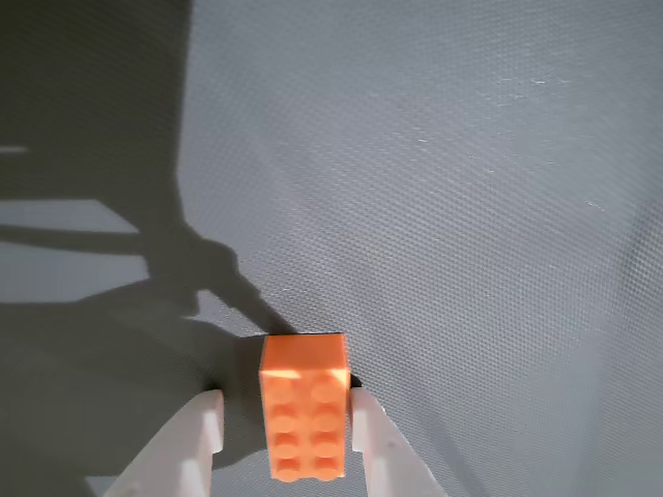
Input: Pick the farther one: the surface at (486, 324) or the surface at (186, 71). Tell me briefly.
Output: Probably the surface at (486, 324).
Input: What's the range from the camera to the orange lego block @ (303, 419)? In inches, please. No need to be exact. Tell me briefly.
Output: Depth: 4 inches.
Input: What distance is the surface at (54, 170) from the camera at? In inches, please. No need to be exact. Tell me briefly.
Output: Roughly 3 inches.
Input: Tell me the distance from the viewpoint to the surface at (496, 161). In inches, please. No need to be exact. Tell me briefly.
Output: Roughly 3 inches.
Input: Estimate how far from the lens the surface at (213, 294) is. In inches, please. No need to be exact. Tell me briefly.
Output: I'd say 4 inches.
Input: How much distance separates the camera from the surface at (627, 252)? In inches, please. No need to be exact. Tell me briefly.
Output: Estimated at 4 inches.
